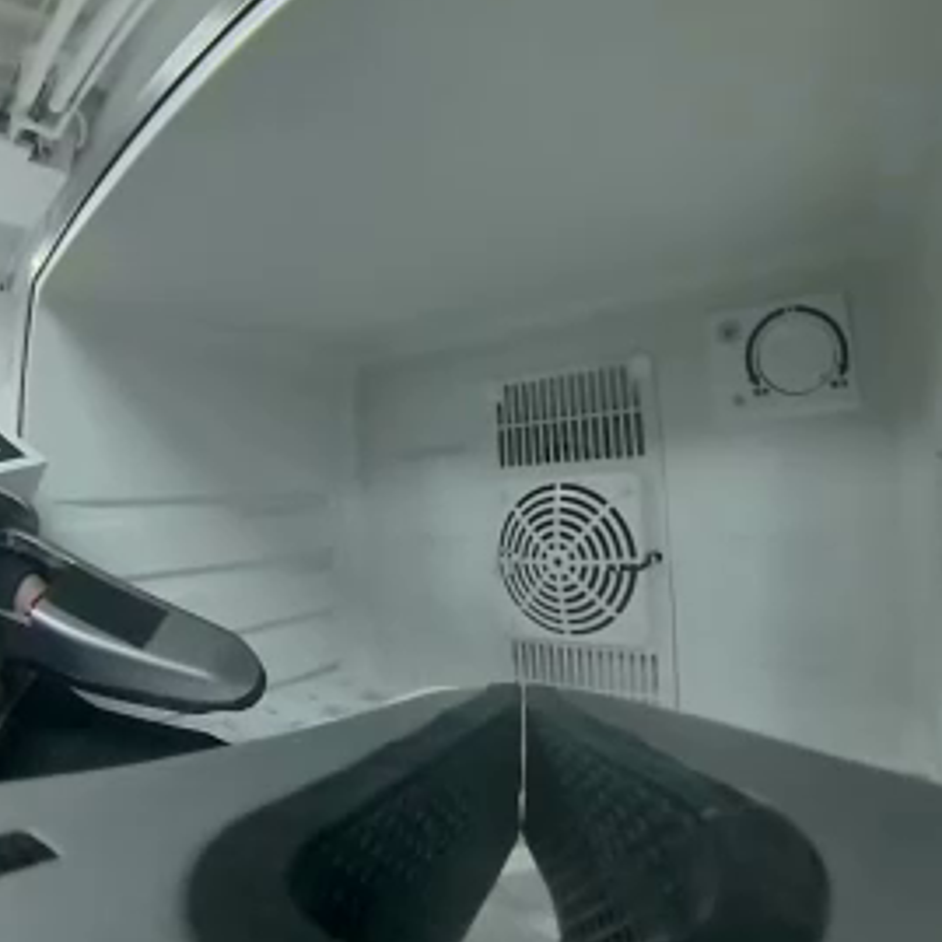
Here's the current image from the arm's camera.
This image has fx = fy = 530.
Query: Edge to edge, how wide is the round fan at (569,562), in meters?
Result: 0.079 meters
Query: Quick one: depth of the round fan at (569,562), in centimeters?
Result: 26.1 centimeters
